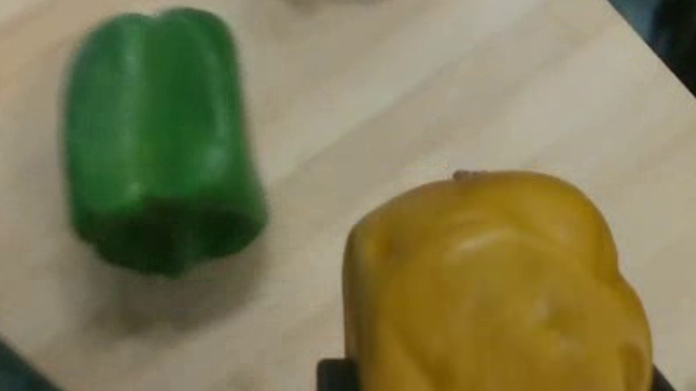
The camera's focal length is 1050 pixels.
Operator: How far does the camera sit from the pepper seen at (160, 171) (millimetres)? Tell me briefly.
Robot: The camera is separated from the pepper seen at (160, 171) by 332 millimetres.
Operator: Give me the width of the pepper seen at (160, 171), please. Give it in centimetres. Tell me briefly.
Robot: The estimated width of the pepper seen at (160, 171) is 5.9 centimetres.
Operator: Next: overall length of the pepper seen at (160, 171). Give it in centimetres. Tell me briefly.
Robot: Lengthwise, the pepper seen at (160, 171) comes in at around 9.0 centimetres.
